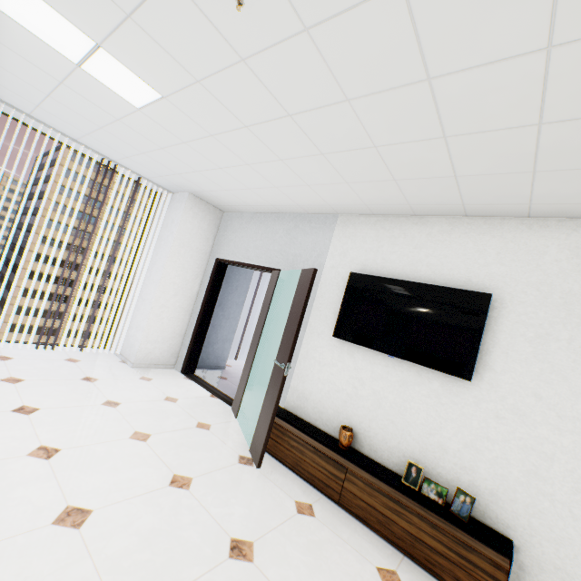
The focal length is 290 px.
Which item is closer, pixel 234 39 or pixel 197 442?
pixel 234 39

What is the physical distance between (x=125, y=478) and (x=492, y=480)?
293 centimetres

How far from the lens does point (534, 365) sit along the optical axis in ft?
7.88

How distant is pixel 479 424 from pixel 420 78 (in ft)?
8.76

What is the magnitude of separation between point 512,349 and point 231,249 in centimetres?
411

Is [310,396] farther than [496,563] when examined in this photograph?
Yes

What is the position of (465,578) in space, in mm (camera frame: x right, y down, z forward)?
(1216, 2006, 2021)

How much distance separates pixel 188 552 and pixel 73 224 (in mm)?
72431

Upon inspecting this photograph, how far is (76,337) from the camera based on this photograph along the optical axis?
62125 millimetres

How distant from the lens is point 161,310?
4867mm

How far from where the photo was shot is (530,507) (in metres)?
2.23

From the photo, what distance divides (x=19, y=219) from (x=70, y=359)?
87014 millimetres

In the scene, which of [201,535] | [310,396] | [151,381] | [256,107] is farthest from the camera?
[151,381]

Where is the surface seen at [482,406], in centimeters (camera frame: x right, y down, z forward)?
(168, 101, 254)

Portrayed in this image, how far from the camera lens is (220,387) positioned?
16.2 feet

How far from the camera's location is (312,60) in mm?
1682

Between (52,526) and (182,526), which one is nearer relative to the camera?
(52,526)

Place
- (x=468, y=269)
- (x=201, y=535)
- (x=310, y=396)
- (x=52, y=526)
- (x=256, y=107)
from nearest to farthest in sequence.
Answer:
(x=52, y=526), (x=201, y=535), (x=256, y=107), (x=468, y=269), (x=310, y=396)

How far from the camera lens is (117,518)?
6.08ft

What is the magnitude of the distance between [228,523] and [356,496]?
1.14 m

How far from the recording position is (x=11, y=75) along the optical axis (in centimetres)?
282

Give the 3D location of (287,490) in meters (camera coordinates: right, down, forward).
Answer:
(-0.03, 1.83, 2.65)

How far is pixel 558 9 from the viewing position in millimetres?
1138
